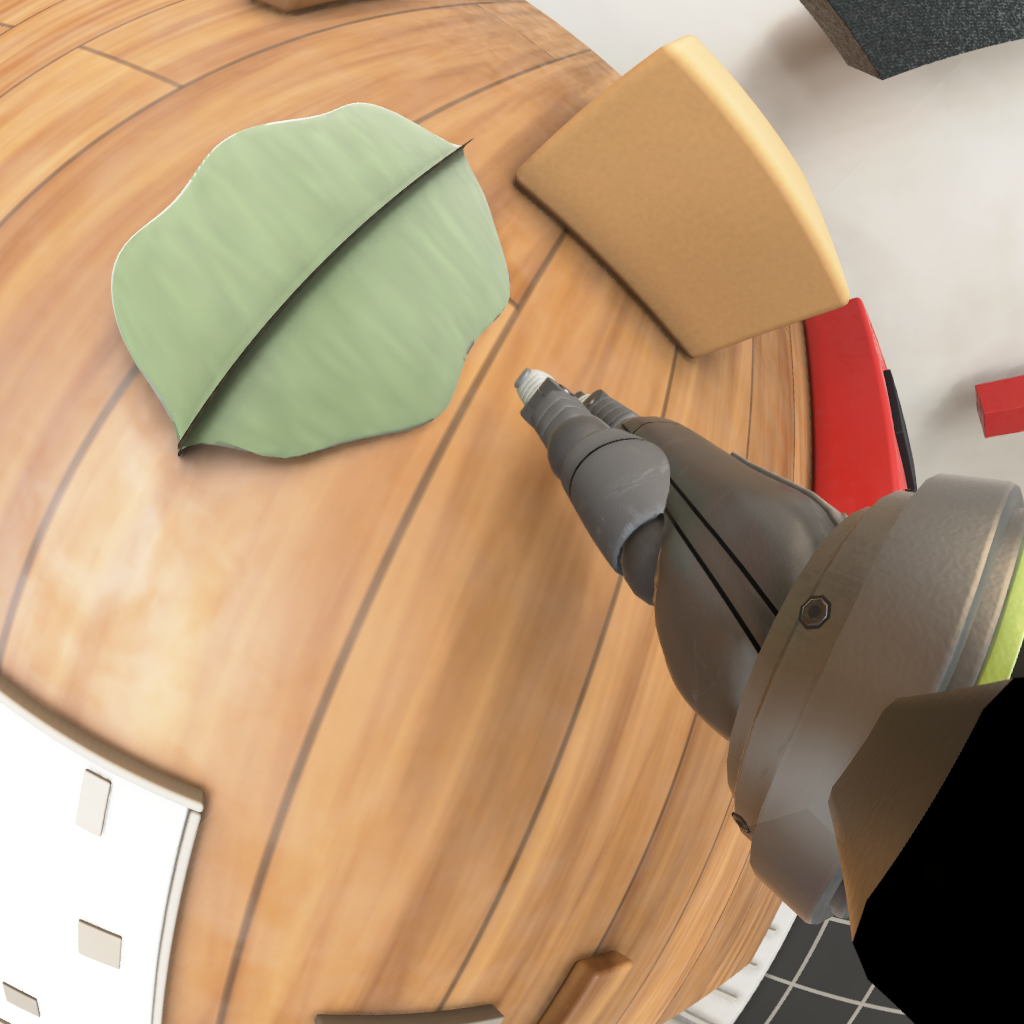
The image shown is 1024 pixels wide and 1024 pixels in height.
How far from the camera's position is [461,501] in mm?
210

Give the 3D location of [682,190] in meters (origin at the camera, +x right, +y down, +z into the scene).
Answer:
(0.110, -0.208, 0.216)

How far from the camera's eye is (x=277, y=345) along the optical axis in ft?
0.489

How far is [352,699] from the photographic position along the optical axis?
16.8cm

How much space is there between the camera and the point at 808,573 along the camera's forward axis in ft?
0.148

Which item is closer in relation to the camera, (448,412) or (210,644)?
(210,644)

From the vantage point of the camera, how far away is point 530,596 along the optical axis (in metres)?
0.228

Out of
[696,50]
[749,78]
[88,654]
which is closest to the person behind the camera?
[88,654]

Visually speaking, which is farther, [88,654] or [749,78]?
[749,78]

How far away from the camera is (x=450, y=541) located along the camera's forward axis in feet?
0.671

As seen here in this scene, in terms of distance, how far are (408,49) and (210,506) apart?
0.403 meters

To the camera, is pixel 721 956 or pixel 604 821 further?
pixel 721 956

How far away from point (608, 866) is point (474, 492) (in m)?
0.284

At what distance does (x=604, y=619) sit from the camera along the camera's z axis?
10.14 inches

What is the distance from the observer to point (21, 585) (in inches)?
3.54

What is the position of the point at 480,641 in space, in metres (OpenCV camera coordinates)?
(-0.015, 0.063, 0.208)

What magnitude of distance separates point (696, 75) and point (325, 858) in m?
0.446

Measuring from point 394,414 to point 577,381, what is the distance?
128 millimetres

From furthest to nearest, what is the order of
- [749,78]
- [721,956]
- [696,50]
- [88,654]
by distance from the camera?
1. [749,78]
2. [721,956]
3. [696,50]
4. [88,654]

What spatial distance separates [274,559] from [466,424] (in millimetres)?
113

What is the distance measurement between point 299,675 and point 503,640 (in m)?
0.101

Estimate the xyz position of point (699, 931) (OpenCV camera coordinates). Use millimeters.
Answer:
(225, 503, 318)

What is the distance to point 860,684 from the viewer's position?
2.8cm
